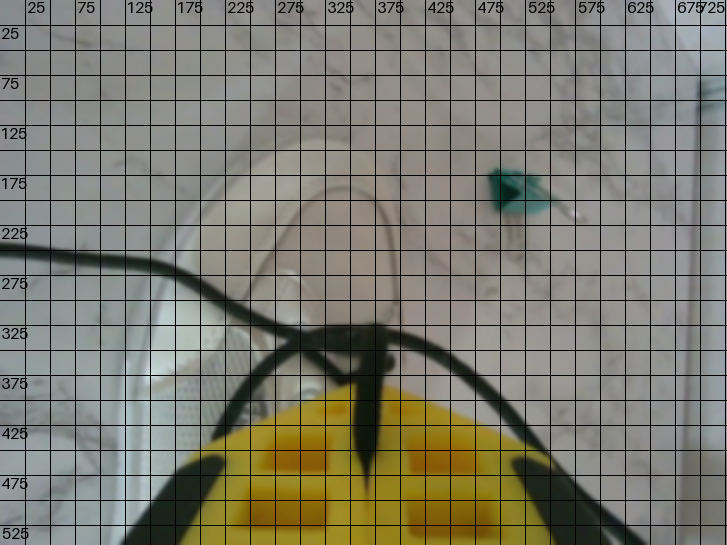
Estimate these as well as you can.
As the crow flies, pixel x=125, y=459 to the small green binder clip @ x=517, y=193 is 24.9 cm.
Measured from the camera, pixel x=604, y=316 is 39.2 cm away.
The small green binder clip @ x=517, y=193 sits 28.1 cm from the camera.
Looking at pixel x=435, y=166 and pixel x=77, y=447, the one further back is pixel x=435, y=166.
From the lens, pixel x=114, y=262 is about 14.6 cm away.
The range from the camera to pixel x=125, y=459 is 14.7 cm.
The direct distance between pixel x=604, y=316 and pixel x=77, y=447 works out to 39.7 cm.
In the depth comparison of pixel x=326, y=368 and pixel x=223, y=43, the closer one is pixel x=326, y=368.
